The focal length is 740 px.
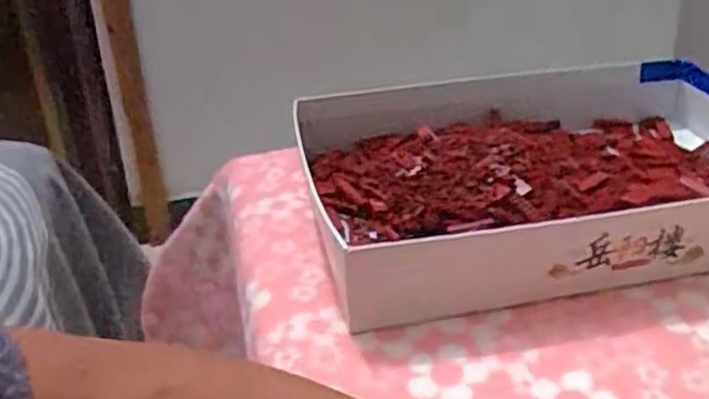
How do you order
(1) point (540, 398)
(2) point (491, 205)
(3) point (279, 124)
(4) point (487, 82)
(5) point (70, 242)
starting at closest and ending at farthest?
(1) point (540, 398) → (2) point (491, 205) → (4) point (487, 82) → (3) point (279, 124) → (5) point (70, 242)

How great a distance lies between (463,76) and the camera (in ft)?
2.035

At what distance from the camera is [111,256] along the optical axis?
0.963 meters

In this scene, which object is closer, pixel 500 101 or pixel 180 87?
pixel 500 101

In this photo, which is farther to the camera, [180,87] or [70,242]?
[70,242]

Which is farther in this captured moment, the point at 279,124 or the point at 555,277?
the point at 279,124

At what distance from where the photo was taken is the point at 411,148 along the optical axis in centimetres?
56.3

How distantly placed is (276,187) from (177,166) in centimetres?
50.5

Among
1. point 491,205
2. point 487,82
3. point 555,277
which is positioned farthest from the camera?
point 487,82

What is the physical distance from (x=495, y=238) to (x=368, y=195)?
0.137 m

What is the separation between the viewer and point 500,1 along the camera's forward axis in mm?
543

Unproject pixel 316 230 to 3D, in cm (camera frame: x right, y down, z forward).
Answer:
(-2.7, 2.2, 53.1)

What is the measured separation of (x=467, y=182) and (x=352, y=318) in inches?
5.27

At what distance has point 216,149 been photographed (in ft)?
3.085

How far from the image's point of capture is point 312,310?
1.470 feet

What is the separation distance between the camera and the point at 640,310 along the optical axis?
436 mm

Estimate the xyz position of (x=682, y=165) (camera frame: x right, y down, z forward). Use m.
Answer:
(0.261, -0.027, 0.578)

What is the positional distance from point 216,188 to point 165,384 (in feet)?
1.117

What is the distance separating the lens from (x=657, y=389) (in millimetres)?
383

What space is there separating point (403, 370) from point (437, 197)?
148 millimetres

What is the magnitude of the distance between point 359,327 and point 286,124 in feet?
1.388

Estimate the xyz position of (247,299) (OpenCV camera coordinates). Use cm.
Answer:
(-6.7, 6.3, 47.6)

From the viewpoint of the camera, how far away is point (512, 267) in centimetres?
42.9
